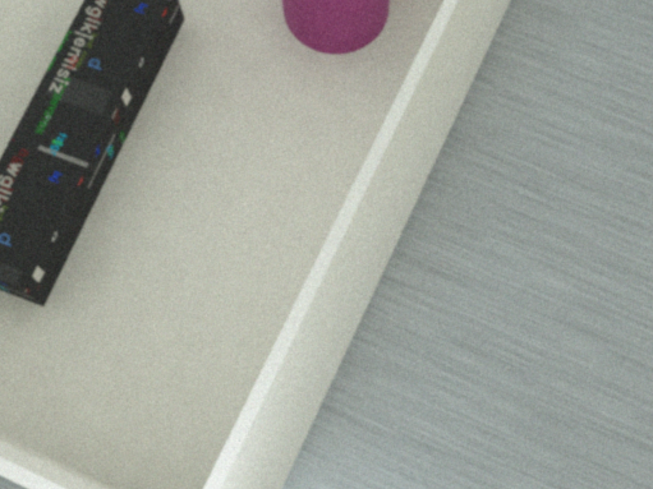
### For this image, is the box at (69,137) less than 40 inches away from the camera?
yes

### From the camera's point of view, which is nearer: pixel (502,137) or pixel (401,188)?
pixel (401,188)

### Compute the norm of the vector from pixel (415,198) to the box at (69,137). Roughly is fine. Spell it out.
eight inches

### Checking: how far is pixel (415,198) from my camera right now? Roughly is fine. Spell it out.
twenty-five inches

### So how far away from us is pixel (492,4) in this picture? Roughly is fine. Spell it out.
twenty-two inches

